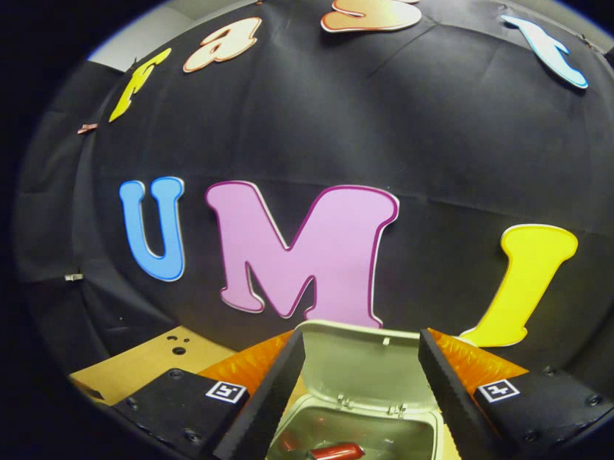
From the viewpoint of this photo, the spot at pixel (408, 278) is 13.3 in away.
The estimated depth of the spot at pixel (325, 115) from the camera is 13.1 in.
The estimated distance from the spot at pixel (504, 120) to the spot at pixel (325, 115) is 11.3 in.
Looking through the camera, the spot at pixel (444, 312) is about 12.9 in away.
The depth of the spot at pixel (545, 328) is 9.7 in.
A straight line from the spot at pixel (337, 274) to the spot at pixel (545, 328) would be 18.2 in long.
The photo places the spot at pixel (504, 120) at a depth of 9.0 in.
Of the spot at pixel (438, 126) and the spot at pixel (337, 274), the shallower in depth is the spot at pixel (438, 126).
